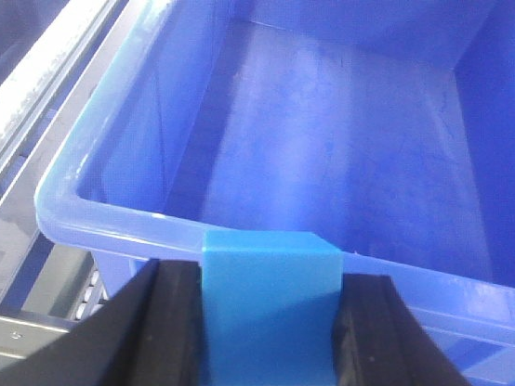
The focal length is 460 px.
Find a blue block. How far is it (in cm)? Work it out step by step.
Location: (271, 283)
Endpoints: (204, 308), (336, 310)
Size in the image = sqrt((336 - 204)^2 + (310 - 308)^2) = 132 px
Physical size ≈ 3.1 cm
Distance from the camera = focal length * physical size / size in the image = 460 * 3.1 / 132 = 10.8 cm
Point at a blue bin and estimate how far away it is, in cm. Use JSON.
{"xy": [393, 129], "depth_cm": 52.9}
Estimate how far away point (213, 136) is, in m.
0.474
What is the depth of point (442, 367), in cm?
8.2
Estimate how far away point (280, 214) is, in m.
0.428
